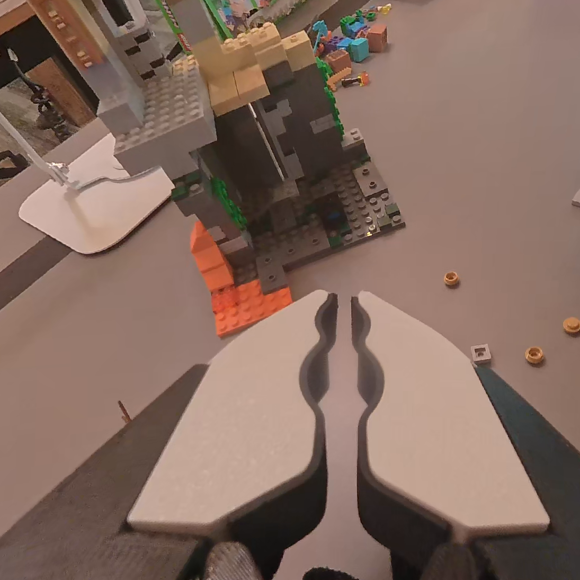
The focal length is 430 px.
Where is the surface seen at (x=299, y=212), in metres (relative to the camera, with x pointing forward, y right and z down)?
(0.301, 0.010, -0.052)

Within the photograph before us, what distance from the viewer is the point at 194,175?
0.775 ft

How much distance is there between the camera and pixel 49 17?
21.1 centimetres

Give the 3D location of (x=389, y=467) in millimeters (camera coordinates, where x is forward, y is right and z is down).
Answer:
(68, 17, 30)

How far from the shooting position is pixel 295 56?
267 millimetres

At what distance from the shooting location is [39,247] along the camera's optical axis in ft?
1.321

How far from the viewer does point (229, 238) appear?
0.272 m

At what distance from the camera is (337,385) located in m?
0.210

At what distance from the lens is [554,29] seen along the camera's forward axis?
1.119 feet

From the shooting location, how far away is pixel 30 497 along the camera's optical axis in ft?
0.777

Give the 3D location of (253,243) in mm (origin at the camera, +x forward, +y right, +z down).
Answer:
(296, -20, -30)

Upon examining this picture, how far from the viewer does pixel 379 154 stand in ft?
1.044
